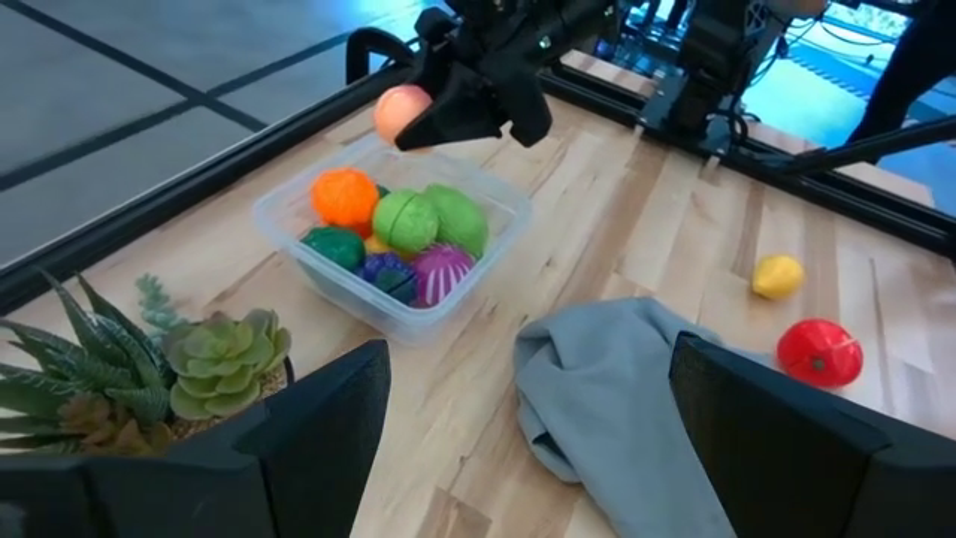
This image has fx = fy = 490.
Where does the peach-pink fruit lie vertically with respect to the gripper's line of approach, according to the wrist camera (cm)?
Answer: up 4.6
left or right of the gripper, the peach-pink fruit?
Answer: left
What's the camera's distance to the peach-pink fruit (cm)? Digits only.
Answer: 36.7
